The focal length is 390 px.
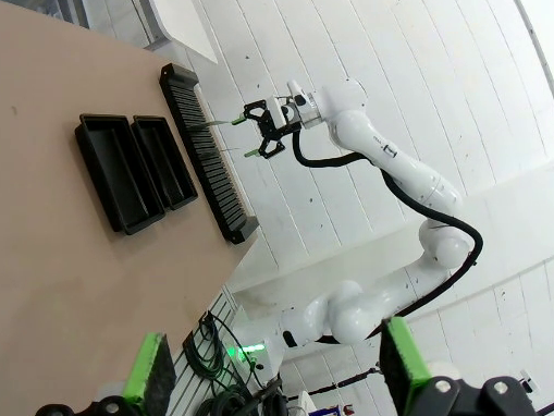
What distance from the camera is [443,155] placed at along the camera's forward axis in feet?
6.714

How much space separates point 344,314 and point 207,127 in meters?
0.634

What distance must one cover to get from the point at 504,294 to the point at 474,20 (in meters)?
1.656

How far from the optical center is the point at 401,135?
205.8 centimetres

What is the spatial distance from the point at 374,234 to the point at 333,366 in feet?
2.813

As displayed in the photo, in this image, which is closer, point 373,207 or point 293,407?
point 293,407

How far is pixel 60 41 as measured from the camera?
547 millimetres

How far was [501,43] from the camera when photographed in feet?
6.219

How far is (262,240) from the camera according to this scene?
7.468 ft

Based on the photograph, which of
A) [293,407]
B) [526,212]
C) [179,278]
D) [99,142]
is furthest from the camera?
[526,212]

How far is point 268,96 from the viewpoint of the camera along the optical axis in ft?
6.987

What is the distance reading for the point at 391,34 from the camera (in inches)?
78.03

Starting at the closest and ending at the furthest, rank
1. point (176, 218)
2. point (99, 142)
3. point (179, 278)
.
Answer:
point (99, 142) → point (179, 278) → point (176, 218)

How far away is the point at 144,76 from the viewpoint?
0.838 metres

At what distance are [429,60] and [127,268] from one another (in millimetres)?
2010

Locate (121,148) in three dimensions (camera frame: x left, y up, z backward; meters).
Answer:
(0.269, 0.102, -0.639)

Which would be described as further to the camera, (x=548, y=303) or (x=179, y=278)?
(x=548, y=303)

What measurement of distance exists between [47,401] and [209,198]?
67.6cm

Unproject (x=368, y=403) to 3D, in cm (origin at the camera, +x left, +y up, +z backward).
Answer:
(-60.8, -131.1, -236.8)

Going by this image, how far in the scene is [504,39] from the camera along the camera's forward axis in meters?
1.885

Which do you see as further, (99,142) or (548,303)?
(548,303)

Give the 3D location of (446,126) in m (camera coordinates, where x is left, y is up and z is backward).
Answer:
(-0.945, 0.455, -2.025)

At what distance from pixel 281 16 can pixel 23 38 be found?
1.831 meters
